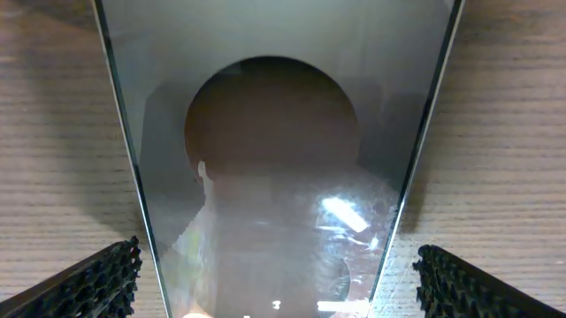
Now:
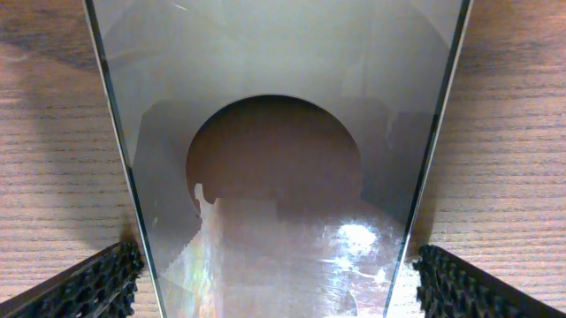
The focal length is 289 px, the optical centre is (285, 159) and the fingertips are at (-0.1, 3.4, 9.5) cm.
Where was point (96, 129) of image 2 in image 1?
[94, 91]
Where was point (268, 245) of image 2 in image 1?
[265, 212]
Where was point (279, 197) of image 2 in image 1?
[278, 163]
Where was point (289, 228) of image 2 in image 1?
[286, 195]
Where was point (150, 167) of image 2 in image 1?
[150, 131]
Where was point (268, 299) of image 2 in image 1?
[263, 266]
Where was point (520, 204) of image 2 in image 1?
[511, 177]
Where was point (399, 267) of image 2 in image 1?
[392, 235]
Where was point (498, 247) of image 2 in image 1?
[487, 220]
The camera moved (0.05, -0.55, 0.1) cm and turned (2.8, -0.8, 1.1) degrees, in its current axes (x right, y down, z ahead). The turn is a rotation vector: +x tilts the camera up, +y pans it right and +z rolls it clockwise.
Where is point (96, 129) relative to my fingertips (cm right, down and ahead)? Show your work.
Same point in image 1: (94, 91)
Lens distortion: small
Without the rotation = (94, 91) rotated by (-2.8, 0.8, -1.1) degrees = (100, 110)
Shift in y = 110 − 129 = -19 px
Pixels from centre = 110 − 159 = -49 px
Depth = (focal length × move down − pixels from centre × move ahead) ÷ shift = (289 × (-0.55) − (-49) × 0.1) ÷ (-19) = (-158.95 − (-4.9)) ÷ (-19) = -154.05 ÷ (-19) = 8.1 cm
Right of the camera = (x − centre x) × depth ÷ focal length = (96 − 285) × 8.1 ÷ 289 = -5.3 cm
Down from the camera = (y − centre y) × depth ÷ focal length = (129 − 159) × 8.1 ÷ 289 = -0.8 cm
From the fingertips = (right, down, depth) − fingertips = (-5.3, -0.8, 8.1) − (-0.1, 3.4, 9.5) = (-5.2, -4.2, -1.4) cm
Between the fingers? no
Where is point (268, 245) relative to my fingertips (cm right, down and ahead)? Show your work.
Same point in image 1: (265, 212)
Lens distortion: small
Without the rotation = (265, 212) rotated by (-2.8, 0.8, -1.1) degrees = (270, 227)
Shift in y = 227 − 245 = -18 px
Pixels from centre = 227 − 159 = 68 px
Depth = (focal length × move down − pixels from centre × move ahead) ÷ shift = (289 × (-0.55) − 68 × 0.1) ÷ (-18) = (-158.95 − 6.8) ÷ (-18) = -165.75 ÷ (-18) = 9.2 cm
Right of the camera = (x − centre x) × depth ÷ focal length = (268 − 285) × 9.2 ÷ 289 = -0.5 cm
Down from the camera = (y − centre y) × depth ÷ focal length = (245 − 159) × 9.2 ÷ 289 = 2.7 cm
From the fingertips = (right, down, depth) − fingertips = (-0.5, 2.7, 9.2) − (-0.1, 3.4, 9.5) = (-0.4, -0.7, -0.3) cm
Between the fingers? yes
